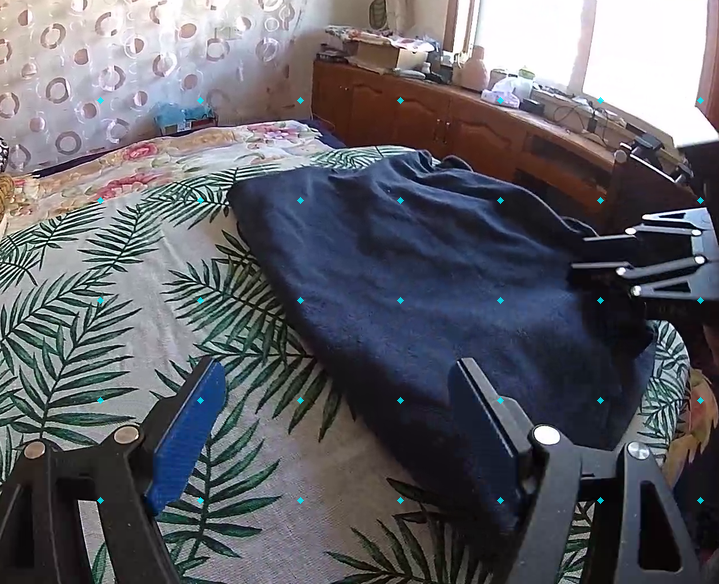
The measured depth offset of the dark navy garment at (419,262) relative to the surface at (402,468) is 86mm.
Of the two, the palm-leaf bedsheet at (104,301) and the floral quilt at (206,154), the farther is the floral quilt.
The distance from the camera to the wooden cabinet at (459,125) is 1301mm.
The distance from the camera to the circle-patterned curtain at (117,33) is 1062mm.
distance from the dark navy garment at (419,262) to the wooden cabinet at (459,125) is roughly 1313mm
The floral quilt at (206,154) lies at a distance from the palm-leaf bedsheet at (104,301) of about 976mm.
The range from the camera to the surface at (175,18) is 1198mm.
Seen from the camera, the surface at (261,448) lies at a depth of 142mm.
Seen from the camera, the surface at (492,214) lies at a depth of 273mm.
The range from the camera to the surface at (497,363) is 171mm.
